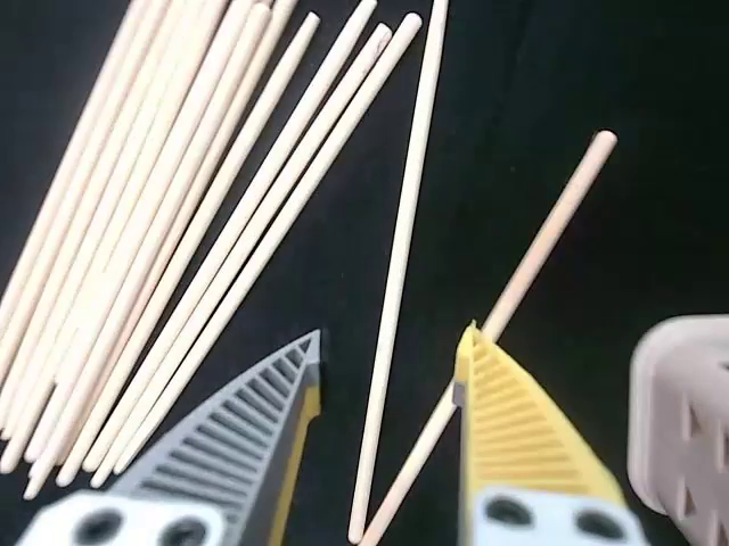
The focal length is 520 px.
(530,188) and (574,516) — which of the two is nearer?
(574,516)

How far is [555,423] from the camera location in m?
0.097

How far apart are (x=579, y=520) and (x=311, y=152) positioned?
12.9 cm

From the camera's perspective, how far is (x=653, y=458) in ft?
0.574

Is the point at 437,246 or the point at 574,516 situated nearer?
the point at 574,516

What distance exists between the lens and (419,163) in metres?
0.168

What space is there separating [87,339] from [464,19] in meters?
0.163

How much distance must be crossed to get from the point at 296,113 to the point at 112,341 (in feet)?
0.330

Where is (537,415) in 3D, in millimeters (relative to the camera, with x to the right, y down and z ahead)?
(35, 28, 99)

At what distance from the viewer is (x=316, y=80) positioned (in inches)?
6.54

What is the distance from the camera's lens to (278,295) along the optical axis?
178mm

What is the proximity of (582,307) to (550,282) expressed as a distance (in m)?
0.014

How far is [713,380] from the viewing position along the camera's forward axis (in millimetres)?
150

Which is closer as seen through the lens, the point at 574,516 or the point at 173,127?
the point at 574,516

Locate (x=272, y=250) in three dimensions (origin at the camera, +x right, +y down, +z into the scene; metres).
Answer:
(-0.027, -0.006, 0.173)

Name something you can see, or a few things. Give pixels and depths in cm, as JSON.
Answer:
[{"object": "basket", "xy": [684, 422], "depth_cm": 15.8}]

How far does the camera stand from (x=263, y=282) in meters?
0.177

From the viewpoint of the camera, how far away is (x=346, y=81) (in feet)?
0.542
